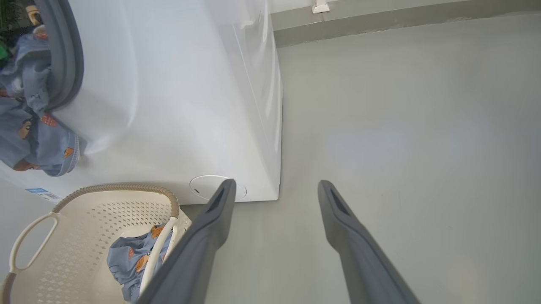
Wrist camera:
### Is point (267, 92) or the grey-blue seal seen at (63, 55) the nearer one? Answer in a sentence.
Point (267, 92) and the grey-blue seal seen at (63, 55) differ in depth, and the closer of them is the grey-blue seal seen at (63, 55).

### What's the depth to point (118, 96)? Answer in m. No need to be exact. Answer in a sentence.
From the lens, point (118, 96) is about 0.25 m away.

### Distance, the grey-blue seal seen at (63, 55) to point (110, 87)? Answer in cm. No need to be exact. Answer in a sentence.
The distance from the grey-blue seal seen at (63, 55) to point (110, 87) is 5 cm.

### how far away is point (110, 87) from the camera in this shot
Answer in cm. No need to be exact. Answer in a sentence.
Point (110, 87) sits 24 cm from the camera.

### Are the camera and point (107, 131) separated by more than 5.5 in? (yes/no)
Yes

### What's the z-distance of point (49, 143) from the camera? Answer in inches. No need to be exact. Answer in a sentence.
Point (49, 143) lies at roughly 11 in from the camera.

